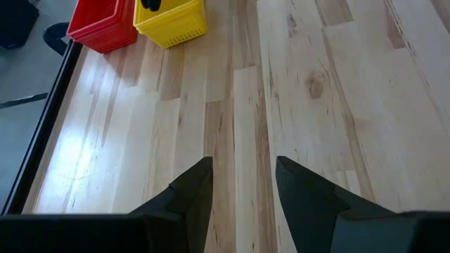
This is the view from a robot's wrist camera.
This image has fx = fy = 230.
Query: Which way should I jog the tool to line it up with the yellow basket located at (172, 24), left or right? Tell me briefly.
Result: Left for the yellow basket located at (172, 24).
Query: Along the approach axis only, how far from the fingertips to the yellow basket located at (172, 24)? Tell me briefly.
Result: Around 31.7 centimeters to go.
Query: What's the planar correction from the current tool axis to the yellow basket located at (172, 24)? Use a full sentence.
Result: It's 10.2 centimeters to the left and 8.9 centimeters up in the gripper's frame.
